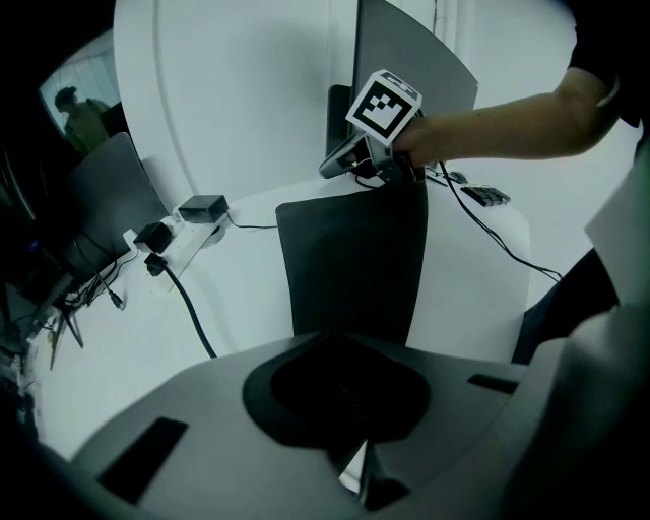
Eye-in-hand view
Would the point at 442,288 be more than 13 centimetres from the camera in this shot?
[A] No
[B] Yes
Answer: B
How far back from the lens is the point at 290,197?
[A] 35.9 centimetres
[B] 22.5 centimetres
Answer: A
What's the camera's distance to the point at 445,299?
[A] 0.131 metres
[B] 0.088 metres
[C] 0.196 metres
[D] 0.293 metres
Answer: C
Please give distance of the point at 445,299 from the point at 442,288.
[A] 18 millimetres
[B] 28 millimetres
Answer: A
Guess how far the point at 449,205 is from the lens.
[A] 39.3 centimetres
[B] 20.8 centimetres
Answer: A
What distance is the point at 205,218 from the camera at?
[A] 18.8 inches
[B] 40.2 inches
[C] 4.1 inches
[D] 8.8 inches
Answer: D
